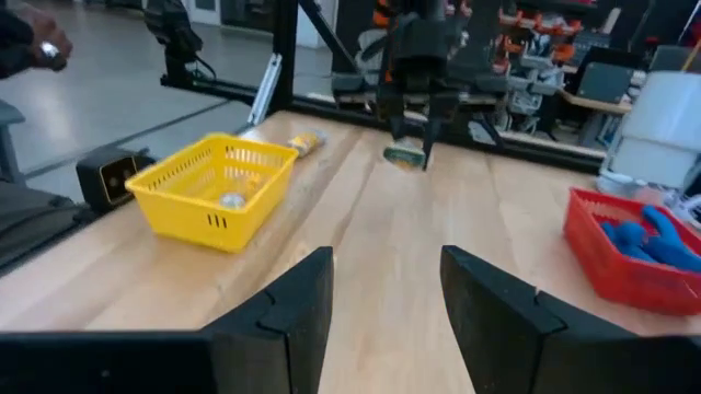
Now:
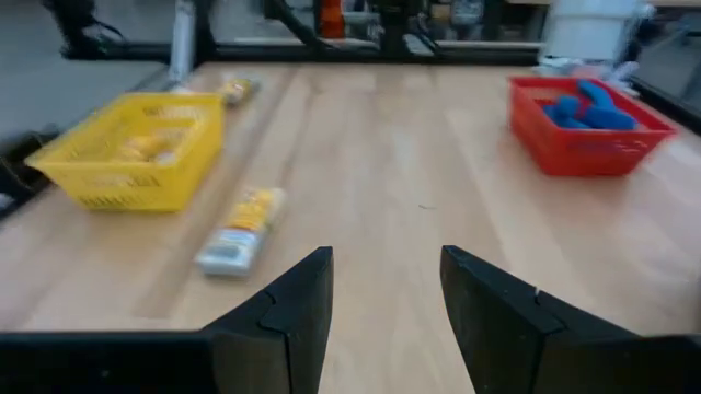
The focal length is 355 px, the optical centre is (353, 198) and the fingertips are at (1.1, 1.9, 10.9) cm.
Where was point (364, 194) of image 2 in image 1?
[411, 275]
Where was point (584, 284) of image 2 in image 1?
out of view
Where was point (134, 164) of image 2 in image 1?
[208, 202]
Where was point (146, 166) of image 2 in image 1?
[217, 206]
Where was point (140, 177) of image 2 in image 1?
[211, 216]
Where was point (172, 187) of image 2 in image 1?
[235, 230]
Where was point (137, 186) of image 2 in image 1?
[206, 223]
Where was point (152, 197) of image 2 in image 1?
[217, 236]
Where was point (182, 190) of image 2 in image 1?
[243, 235]
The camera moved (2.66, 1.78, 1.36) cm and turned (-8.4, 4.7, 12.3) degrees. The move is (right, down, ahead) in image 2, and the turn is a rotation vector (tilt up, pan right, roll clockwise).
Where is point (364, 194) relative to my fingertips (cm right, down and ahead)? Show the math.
Same point in image 1: (411, 275)
Lens distortion: small
With the camera's turn undone = (411, 275) rotated by (8.4, -4.7, -12.3) degrees = (390, 211)
Disparity in x = 390 - 364 = 26 px
Pixels from centre = 390 - 353 = 37 px
Depth = (focal length * move right - pixels from centre * move ahead) / disparity = (355 * 2.66 - 37 * 1.36) / 26 = (944.3 - 50.32) / 26 = 893.98 / 26 = 34.4 cm
Right of the camera = (x - centre x) * depth / focal length = (364 - 353) * 34.4 / 355 = 1.1 cm
Down from the camera = (y - centre y) * depth / focal length = (194 - 198) * 34.4 / 355 = -0.4 cm
From the fingertips = (right, down, depth) - fingertips = (1.1, -0.4, 34.4) - (1.1, 1.9, 10.9) = (0.0, -2.3, 23.5) cm
Between the fingers? no
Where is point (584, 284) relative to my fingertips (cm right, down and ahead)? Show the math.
Same point in image 1: out of view, so can't triangulate
Estimated depth: about 25.0 cm
Right of the camera = (x - centre x) * depth / focal length = (584 - 353) * 25.0 / 355 = 16.3 cm
Down from the camera = (y - centre y) * depth / focal length = (284 - 198) * 25.0 / 355 = 6.1 cm
From the fingertips = (right, down, depth) - fingertips = (16.3, 6.1, 25.0) - (1.1, 1.9, 10.9) = (15.2, 4.2, 14.1) cm
Between the fingers? no
